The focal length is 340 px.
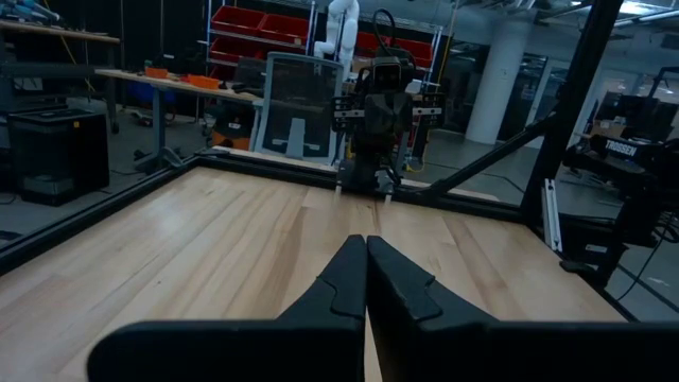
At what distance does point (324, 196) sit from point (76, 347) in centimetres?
47.3

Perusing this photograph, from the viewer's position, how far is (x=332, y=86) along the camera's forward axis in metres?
2.078

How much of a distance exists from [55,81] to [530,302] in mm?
4220

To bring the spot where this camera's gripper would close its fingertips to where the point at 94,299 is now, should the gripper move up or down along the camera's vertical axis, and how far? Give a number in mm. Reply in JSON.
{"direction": "down", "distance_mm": 84}

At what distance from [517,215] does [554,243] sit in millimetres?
111

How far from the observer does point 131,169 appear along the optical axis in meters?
2.792

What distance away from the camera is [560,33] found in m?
4.572

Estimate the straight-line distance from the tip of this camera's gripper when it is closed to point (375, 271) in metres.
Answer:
0.022

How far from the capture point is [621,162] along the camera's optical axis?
783 millimetres

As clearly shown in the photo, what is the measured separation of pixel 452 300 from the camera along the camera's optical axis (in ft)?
0.218

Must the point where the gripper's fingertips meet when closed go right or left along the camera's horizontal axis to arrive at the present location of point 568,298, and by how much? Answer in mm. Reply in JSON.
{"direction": "right", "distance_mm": 310}

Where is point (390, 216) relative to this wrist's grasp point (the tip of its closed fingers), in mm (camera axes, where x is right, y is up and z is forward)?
(83, -25, 549)

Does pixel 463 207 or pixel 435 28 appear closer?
pixel 463 207

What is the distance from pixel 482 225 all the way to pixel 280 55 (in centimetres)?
170.1

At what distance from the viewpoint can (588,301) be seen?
0.480 metres

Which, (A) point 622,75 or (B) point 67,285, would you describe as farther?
(A) point 622,75

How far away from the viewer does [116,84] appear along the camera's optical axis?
3.718 metres

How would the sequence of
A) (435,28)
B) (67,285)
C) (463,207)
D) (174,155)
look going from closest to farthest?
(67,285) → (174,155) → (463,207) → (435,28)

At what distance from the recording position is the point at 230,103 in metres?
3.008

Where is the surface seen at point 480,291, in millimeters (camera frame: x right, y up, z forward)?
(186, -131, 462)

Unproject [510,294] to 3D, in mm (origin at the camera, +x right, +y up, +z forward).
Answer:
(230, -137, 466)

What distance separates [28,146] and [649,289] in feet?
13.042

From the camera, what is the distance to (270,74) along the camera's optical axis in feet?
6.682

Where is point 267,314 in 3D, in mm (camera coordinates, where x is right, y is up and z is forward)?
(-76, -124, 352)

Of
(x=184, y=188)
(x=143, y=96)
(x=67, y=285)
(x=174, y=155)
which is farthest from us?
(x=143, y=96)

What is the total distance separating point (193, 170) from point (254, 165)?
0.127m

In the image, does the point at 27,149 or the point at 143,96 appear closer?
the point at 27,149
